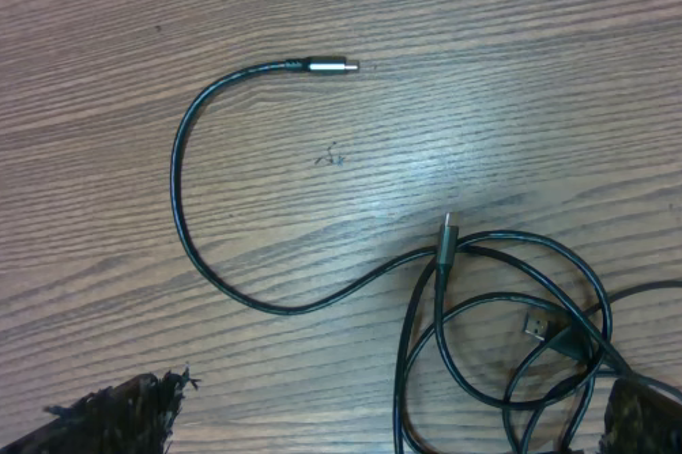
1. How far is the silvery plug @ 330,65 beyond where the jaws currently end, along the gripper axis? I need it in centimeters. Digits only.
21.1
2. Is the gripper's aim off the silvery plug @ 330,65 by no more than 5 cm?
No.
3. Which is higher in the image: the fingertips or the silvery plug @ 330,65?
The silvery plug @ 330,65.
